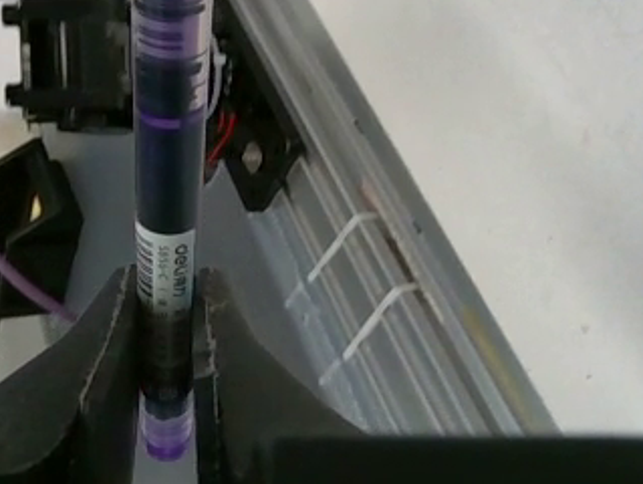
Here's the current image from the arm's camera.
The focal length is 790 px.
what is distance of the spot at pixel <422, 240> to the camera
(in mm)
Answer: 409 mm
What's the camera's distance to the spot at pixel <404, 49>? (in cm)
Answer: 39 cm
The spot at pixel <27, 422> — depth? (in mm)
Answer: 74 mm
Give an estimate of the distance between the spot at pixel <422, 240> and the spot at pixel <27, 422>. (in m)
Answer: 0.34 m
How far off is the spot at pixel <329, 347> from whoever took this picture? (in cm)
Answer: 46 cm
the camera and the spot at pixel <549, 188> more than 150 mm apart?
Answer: Yes
